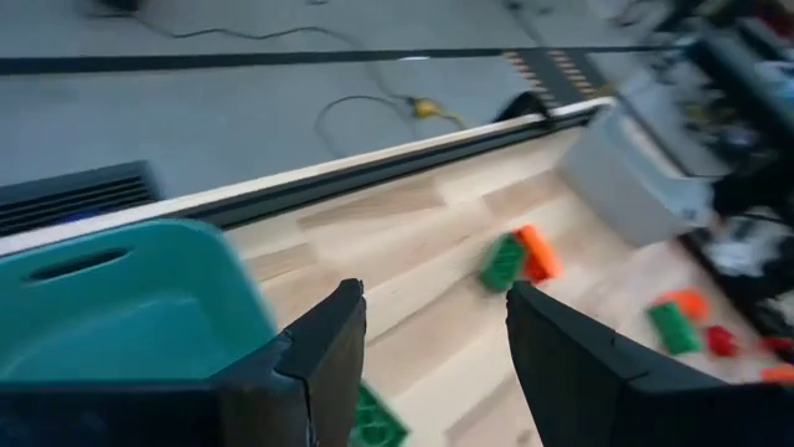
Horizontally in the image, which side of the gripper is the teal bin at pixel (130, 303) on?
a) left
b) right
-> a) left
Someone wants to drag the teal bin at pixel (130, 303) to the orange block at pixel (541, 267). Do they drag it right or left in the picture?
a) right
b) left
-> a) right
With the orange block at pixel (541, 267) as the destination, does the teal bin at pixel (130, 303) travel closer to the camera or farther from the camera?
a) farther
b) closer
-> a) farther
